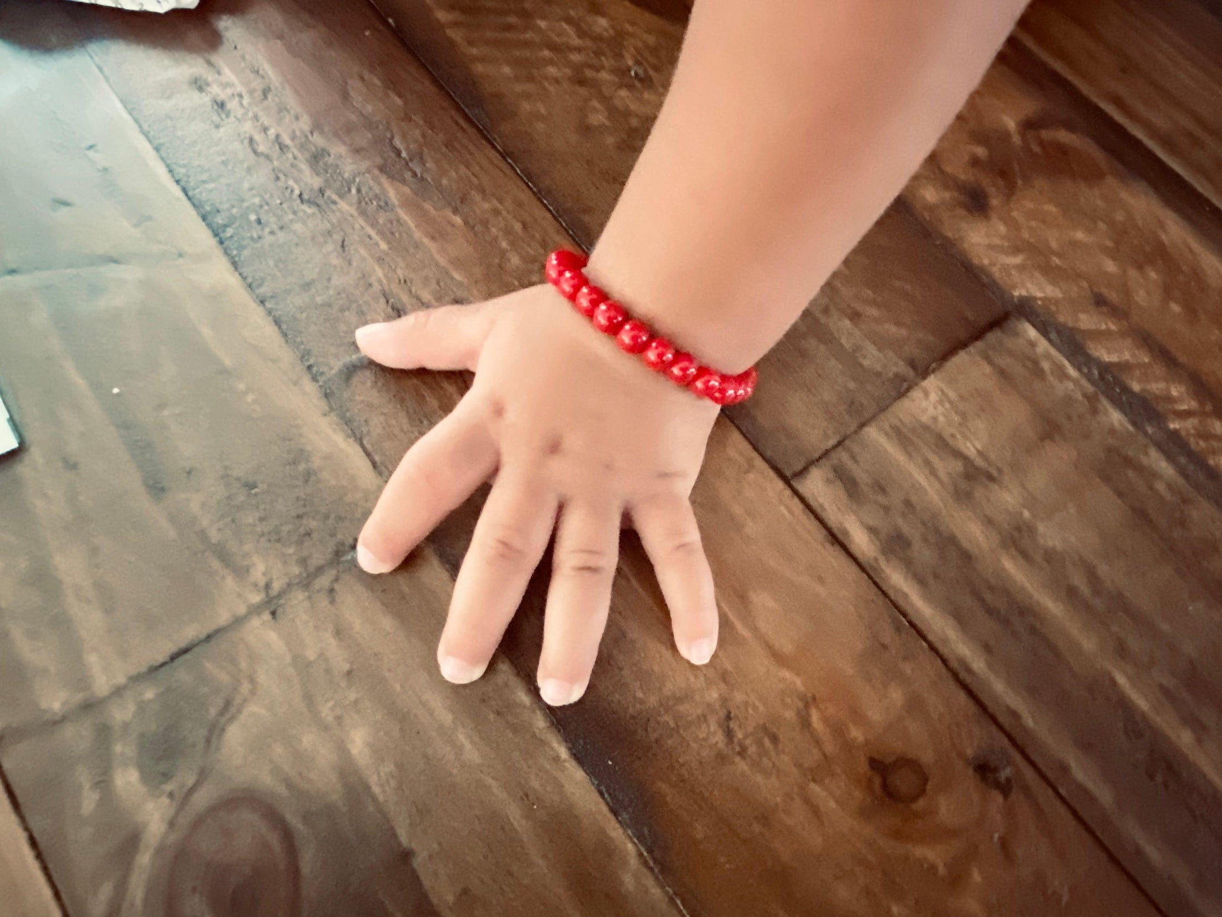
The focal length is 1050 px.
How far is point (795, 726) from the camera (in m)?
0.22
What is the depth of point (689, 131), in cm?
18.9
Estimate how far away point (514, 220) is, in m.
0.25
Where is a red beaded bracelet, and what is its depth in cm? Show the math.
Pixel: (642, 334)
Edge pixels: (544, 265), (737, 402)
Span in pixels = sqrt((737 - 544)**2 + (402 - 265)**2) = 237 px
True span ~ 4.8 cm
Distance = focal length * true span / span in pixels = 1050 * 4.8 / 237 = 21.3 cm
